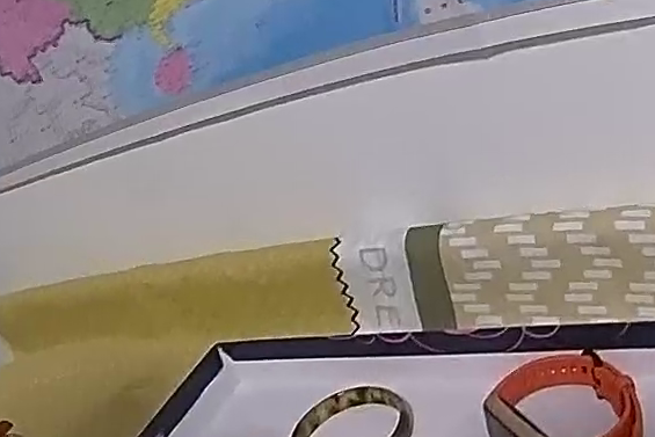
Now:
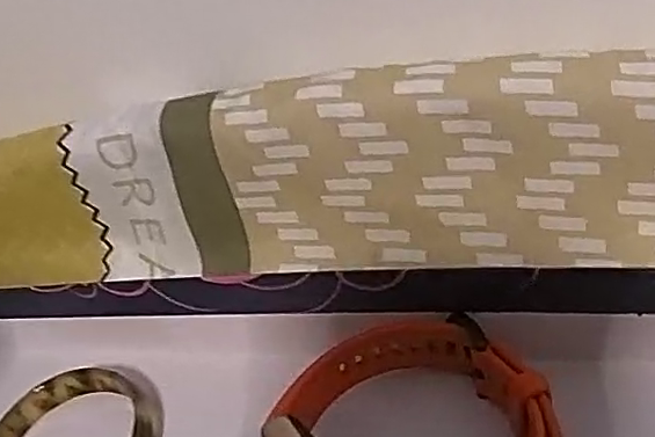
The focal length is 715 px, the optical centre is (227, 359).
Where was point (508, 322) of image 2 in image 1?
[615, 354]
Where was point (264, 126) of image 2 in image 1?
[473, 248]
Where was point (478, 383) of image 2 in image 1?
[597, 389]
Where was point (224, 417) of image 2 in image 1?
[454, 411]
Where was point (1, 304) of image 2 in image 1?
[295, 348]
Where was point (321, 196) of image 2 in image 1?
[506, 294]
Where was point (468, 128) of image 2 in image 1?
[596, 251]
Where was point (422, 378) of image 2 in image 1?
[567, 389]
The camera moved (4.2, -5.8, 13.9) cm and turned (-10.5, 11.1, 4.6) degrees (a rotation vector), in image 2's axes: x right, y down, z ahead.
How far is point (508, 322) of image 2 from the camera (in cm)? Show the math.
Match in image 1: (615, 354)
Lens distortion: too large to triangulate
Estimated depth ≈ 16.5 cm
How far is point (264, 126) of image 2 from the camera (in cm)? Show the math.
Match in image 1: (473, 248)
Lens distortion: too large to triangulate
Estimated depth ≈ 23.8 cm
